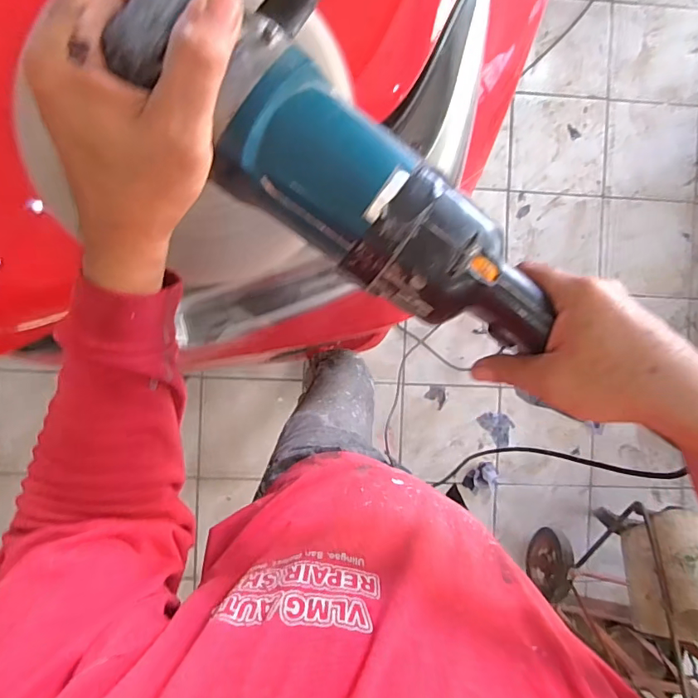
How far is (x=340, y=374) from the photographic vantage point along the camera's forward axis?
0.846 metres

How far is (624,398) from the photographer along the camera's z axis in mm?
270

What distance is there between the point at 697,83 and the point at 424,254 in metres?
1.733

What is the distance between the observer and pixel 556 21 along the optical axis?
143.8cm

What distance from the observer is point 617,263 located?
57.92 inches

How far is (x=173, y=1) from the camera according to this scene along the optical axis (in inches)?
7.98

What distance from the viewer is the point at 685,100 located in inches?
57.35

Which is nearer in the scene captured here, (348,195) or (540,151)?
(348,195)

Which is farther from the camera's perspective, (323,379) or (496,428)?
(496,428)

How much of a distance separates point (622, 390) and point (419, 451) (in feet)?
3.962

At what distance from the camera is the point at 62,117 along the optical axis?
209 mm

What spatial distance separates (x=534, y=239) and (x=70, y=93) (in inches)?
56.90

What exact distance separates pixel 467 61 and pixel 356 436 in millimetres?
472

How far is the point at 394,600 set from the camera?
0.284 meters

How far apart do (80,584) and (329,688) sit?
0.489ft

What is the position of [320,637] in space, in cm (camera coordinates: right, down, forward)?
(-1.5, 15.0, 24.6)

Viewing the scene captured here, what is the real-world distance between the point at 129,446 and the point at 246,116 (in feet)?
0.708

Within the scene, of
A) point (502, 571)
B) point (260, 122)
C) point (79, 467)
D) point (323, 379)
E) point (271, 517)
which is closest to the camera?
point (260, 122)

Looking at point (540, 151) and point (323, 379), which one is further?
point (540, 151)

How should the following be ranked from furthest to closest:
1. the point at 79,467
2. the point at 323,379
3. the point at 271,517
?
the point at 323,379 → the point at 271,517 → the point at 79,467

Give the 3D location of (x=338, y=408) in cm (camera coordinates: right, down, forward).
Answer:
(-1.6, 9.1, 72.8)

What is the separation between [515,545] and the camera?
1.469 m

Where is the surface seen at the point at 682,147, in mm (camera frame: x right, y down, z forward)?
(1037, -627, 1479)
